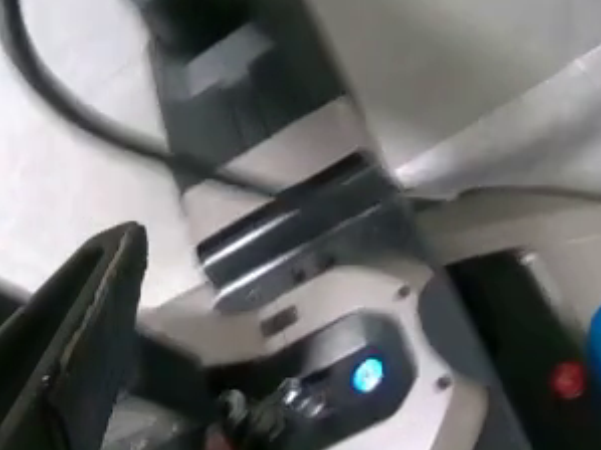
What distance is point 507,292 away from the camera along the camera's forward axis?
0.563 meters

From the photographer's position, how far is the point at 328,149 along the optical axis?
1.415ft

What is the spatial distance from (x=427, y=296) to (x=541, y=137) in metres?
0.585

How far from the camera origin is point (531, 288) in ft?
1.815

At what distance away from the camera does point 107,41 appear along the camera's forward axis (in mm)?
671

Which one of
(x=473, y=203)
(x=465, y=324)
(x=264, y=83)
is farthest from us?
(x=473, y=203)

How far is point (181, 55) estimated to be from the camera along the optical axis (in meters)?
0.515

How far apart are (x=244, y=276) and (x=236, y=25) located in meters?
0.197

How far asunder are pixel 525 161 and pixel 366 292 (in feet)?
1.863

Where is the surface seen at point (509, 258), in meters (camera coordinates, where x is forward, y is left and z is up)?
(0.575, -0.186, -0.030)

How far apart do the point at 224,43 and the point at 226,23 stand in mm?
15

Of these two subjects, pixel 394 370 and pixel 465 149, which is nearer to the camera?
pixel 394 370

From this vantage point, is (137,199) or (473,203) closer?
(473,203)

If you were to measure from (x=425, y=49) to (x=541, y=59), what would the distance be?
0.611 feet

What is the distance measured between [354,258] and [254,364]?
9.1 centimetres

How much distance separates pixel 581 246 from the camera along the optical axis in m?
0.544

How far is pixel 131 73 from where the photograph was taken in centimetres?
70.2

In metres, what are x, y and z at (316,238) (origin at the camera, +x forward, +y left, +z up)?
(0.429, -0.010, -0.009)

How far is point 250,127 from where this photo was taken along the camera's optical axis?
18.52 inches

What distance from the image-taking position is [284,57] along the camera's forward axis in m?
0.490

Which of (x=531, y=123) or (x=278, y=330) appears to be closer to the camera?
(x=278, y=330)

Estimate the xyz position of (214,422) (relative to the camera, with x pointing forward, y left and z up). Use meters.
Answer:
(0.351, 0.047, -0.107)

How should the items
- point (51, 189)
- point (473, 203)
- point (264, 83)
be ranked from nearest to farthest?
point (264, 83) < point (473, 203) < point (51, 189)
